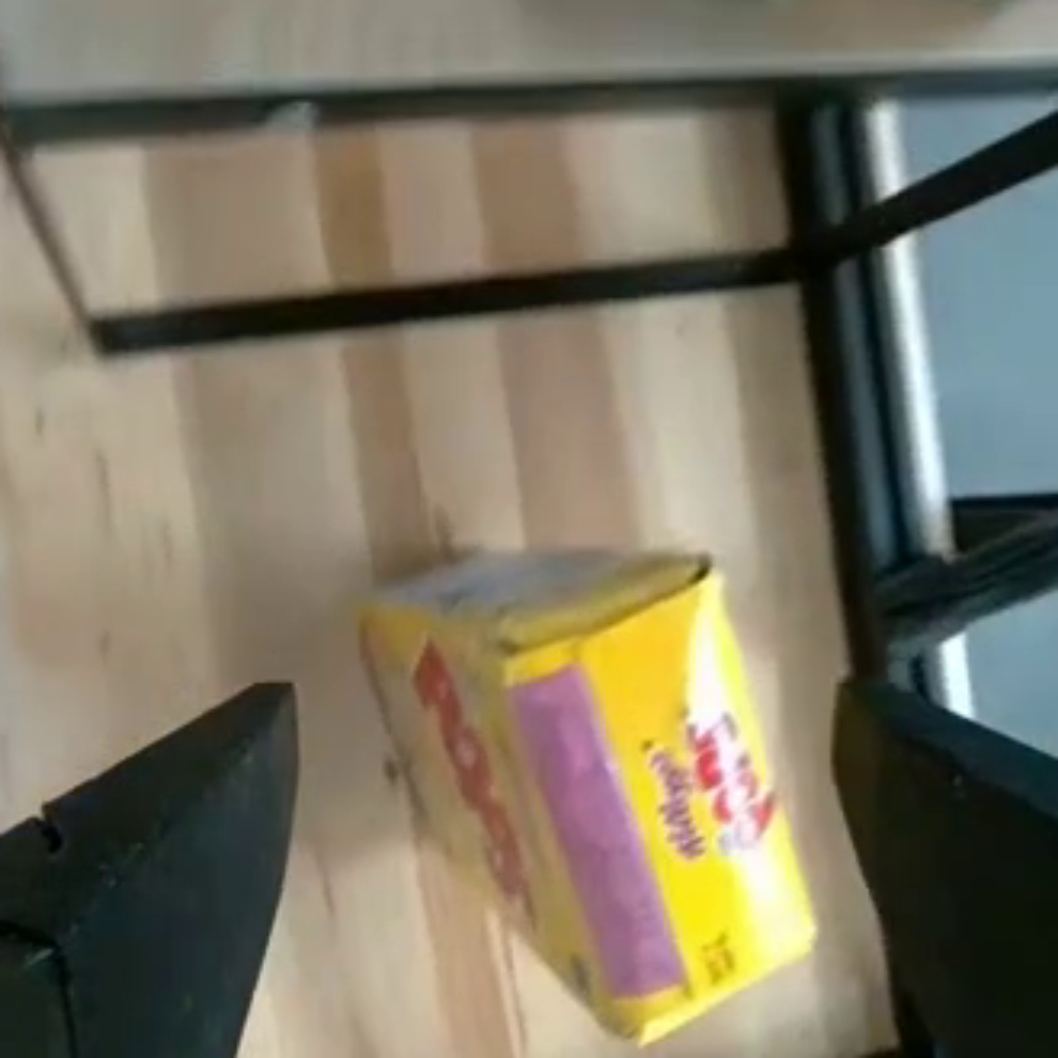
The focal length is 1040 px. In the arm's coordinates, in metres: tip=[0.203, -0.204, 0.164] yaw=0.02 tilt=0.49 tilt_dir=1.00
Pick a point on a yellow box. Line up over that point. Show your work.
Yellow box: at (556, 665)
Spot straight below the gripper: (333, 636)
Offset right in the picture ≈ 0.016 m
Offset up in the picture ≈ 0.002 m
Picture right, in the arm's axes = (cos(yaw), sin(yaw)) = (cos(0.02), sin(0.02)) = (1.000, 0.020)
Picture up, in the arm's axes = (-sin(yaw), cos(yaw)) = (-0.020, 1.000)
Move = offset right × picture right + offset up × picture up = 0.016 × (1.000, 0.020) + 0.002 × (-0.020, 1.000) = (0.016, 0.002) m
Goal = tip + move = (0.203, -0.204) + (0.016, 0.002) = (0.219, -0.202) m
Distance to move = √(0.016² + 0.002²) = 0.016 m
Lined up before moving (within 0.02 m)? 0.016 < 0.02, so yes
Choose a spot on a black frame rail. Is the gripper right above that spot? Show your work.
Black frame rail: at (848, 219)
Spot straight below the gripper: (333, 636)
Offset right in the picture ≈ 0.147 m
Offset up in the picture ≈ 0.123 m
Picture right, in the arm's axes = (cos(yaw), sin(yaw)) = (cos(0.02), sin(0.02)) = (1.000, 0.020)
Picture up, in the arm's axes = (-sin(yaw), cos(yaw)) = (-0.020, 1.000)
Move = offset right × picture right + offset up × picture up = 0.147 × (1.000, 0.020) + 0.123 × (-0.020, 1.000) = (0.145, 0.126) m
Goal = tip + move = (0.203, -0.204) + (0.145, 0.126) = (0.348, -0.078) m
Distance to move = √(0.145² + 0.126²) = 0.192 m
Lined up (within 0.02 m)? 0.192 ≥ 0.02, so no
